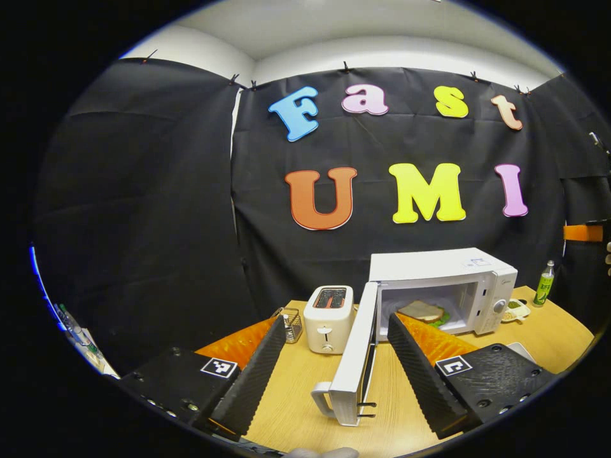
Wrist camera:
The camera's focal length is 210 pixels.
Input: What's the distance from my viewpoint to the spot at pixel (227, 200)? Answer in a sentence.
Output: The spot at pixel (227, 200) is at a depth of 822 mm.
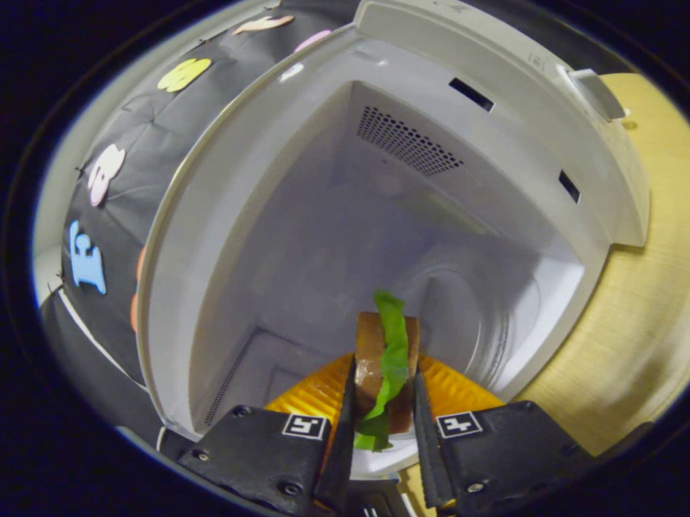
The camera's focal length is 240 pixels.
Input: What's the distance from my viewpoint to the spot at pixel (506, 324)? Answer in a sentence.
Output: The spot at pixel (506, 324) is at a depth of 144 mm.
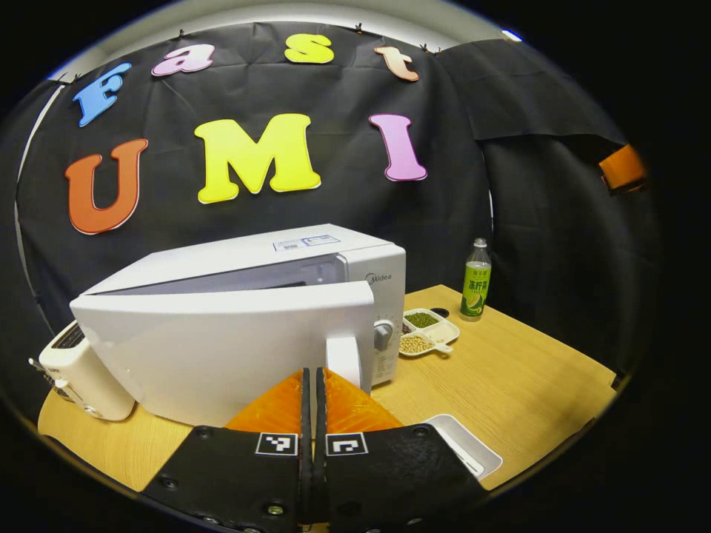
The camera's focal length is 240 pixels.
Input: What's the distance from my viewpoint to the spot at pixel (172, 411)? Answer in a sentence.
Output: The spot at pixel (172, 411) is at a depth of 162 mm.
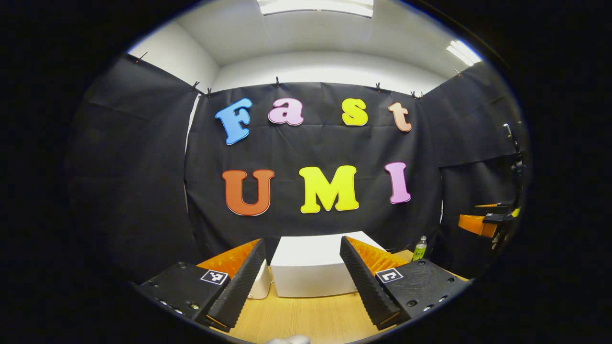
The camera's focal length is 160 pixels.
Input: What's the distance from my viewpoint to the spot at pixel (334, 110)? Answer in a sentence.
Output: The spot at pixel (334, 110) is at a depth of 885 mm.
